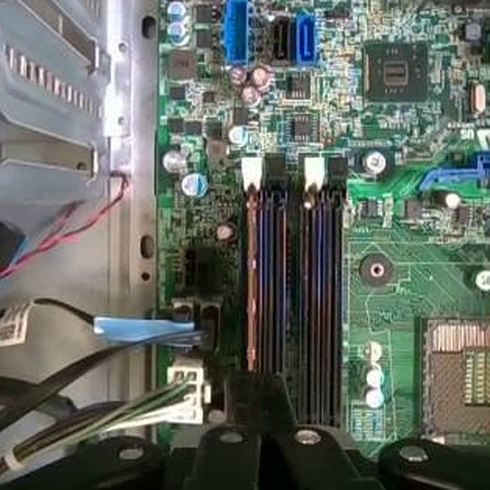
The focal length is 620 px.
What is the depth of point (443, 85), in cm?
22.3
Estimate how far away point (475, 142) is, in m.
0.223
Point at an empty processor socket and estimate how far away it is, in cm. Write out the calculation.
Location: (482, 375)
Edge pixels: (482, 319), (482, 433)
Apparent size = 433 - 319 = 114 px
Real size ≈ 4.1 cm
Depth = focal length × real size / apparent size = 620 × 4.1 / 114 = 22.3 cm
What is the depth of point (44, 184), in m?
0.165
